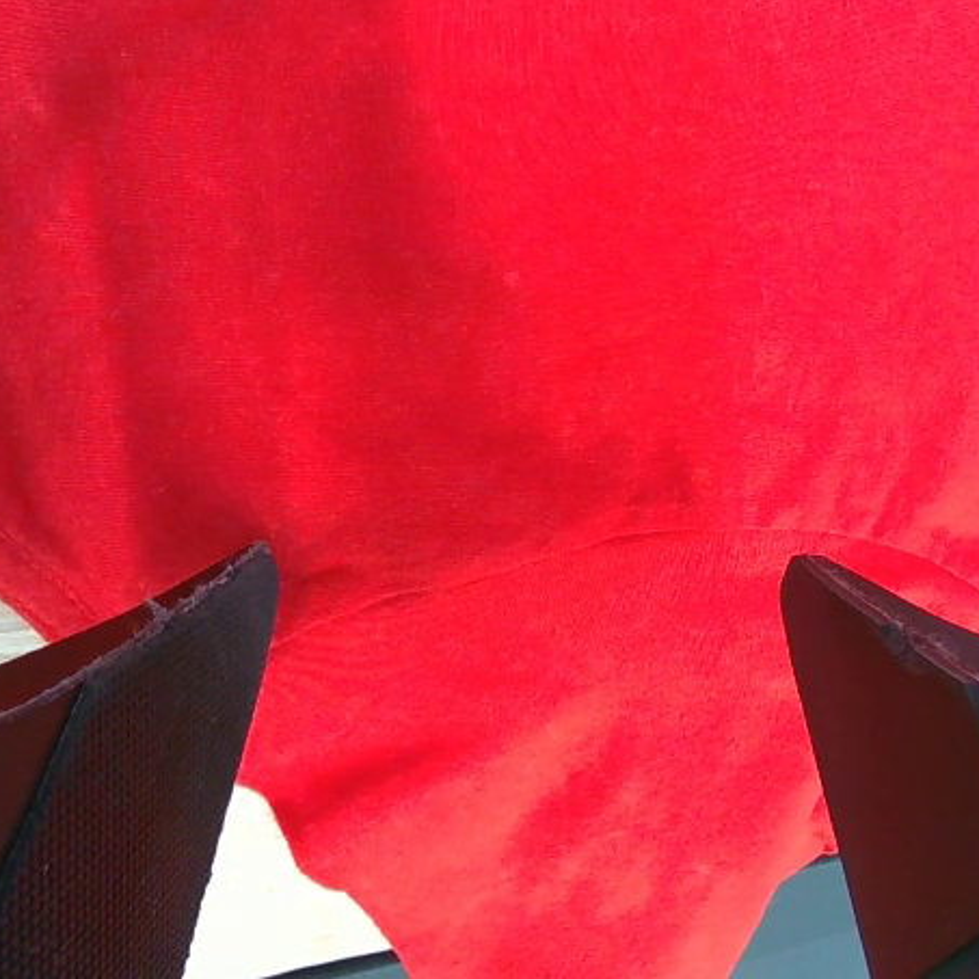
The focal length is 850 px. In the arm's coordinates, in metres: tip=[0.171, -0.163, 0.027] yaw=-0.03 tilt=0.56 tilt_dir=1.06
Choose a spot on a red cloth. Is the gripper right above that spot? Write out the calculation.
Red cloth: at (550, 288)
Where the gripper would land: (512, 527)
Error right in the picture ~ 0.007 m
Error up in the picture ~ 0.046 m
Picture right, in the arm's axes = (cos(yaw), sin(yaw)) = (cos(-0.03), sin(-0.03)) = (1.000, -0.030)
Picture up, in the arm's axes = (-sin(yaw), cos(yaw)) = (0.030, 1.000)
Move = error right * picture right + error up * picture up = 0.007 * (1.000, -0.030) + 0.046 * (0.030, 1.000) = (0.008, 0.046) m
Target = tip + move = (0.171, -0.163) + (0.008, 0.046) = (0.179, -0.117) m
Distance to move = sqrt(0.008**2 + 0.046**2) = 0.047 m
Lined up (within 0.02 m)? 0.047 >= 0.02, so no
